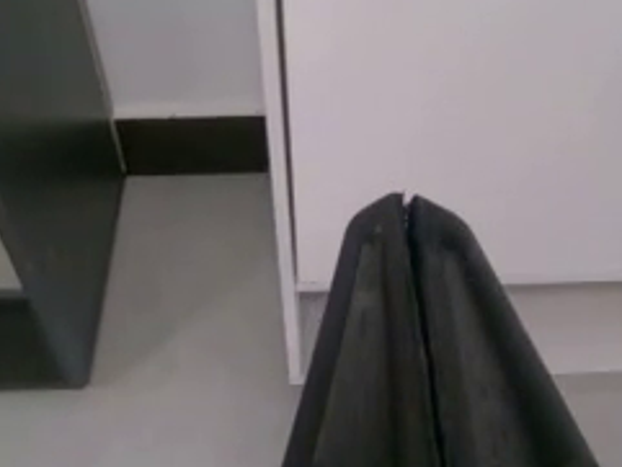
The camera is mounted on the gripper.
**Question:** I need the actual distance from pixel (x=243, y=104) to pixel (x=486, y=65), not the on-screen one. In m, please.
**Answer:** ~0.424 m

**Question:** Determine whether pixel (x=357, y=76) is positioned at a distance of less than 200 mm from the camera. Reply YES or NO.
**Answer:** NO

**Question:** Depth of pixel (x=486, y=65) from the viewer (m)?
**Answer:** ~0.502 m

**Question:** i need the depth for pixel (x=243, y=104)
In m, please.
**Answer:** ~0.887 m

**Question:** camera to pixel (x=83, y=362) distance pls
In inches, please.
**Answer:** ~29.5 in

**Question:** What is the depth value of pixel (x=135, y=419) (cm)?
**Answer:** ~74.2 cm

